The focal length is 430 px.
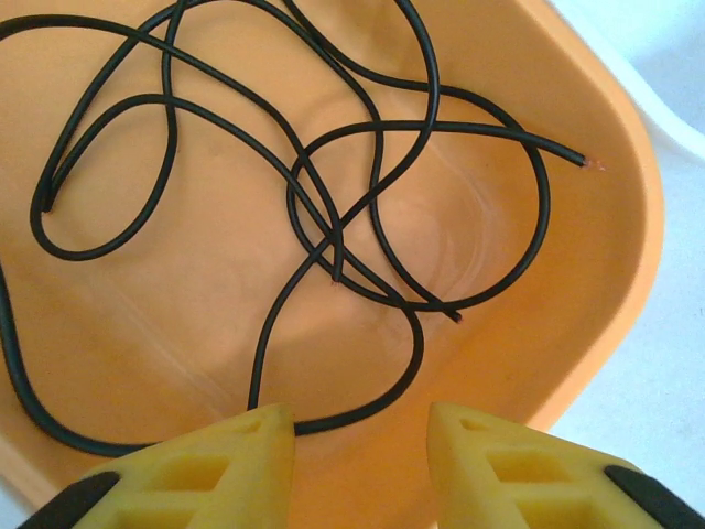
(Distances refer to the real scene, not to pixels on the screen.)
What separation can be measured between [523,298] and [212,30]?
14.8 cm

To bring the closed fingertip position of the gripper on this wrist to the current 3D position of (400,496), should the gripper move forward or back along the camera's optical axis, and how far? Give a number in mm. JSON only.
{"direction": "forward", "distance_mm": 22}

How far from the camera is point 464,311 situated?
16.0cm

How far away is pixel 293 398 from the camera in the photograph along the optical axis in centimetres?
15.5

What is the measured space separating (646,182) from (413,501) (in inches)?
3.99

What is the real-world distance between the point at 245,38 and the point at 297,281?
0.09 m

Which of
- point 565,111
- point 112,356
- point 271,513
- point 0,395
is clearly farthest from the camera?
point 112,356

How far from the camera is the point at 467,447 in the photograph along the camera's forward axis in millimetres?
70

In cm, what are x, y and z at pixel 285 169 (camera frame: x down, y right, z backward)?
(-3.3, -2.3, -14.9)

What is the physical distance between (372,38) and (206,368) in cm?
13.4

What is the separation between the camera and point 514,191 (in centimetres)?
15.2

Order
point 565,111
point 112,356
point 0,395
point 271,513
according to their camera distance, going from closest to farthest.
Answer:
point 271,513, point 0,395, point 565,111, point 112,356

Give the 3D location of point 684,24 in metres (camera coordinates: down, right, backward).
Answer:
(-0.102, 0.142, -0.184)

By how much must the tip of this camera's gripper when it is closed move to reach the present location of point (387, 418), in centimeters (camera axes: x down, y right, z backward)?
(2.0, 1.0, -6.0)

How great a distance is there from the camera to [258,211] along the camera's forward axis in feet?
0.52

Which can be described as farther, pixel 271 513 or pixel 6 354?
pixel 6 354

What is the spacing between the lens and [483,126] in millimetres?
130

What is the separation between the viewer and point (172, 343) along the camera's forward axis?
0.15 meters

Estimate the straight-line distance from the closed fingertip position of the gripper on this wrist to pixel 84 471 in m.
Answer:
0.07

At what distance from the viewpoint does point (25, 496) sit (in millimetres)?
89

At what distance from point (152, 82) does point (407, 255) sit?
11.3 cm

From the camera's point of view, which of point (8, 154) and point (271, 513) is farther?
point (8, 154)

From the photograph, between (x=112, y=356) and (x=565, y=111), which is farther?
(x=112, y=356)

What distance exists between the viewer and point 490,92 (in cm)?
13.6

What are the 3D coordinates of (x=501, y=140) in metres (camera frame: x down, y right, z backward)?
(-0.041, 0.050, -0.144)

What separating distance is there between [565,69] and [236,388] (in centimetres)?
14.1

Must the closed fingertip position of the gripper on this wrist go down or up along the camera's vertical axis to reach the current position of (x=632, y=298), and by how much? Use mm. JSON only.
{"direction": "up", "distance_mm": 26}
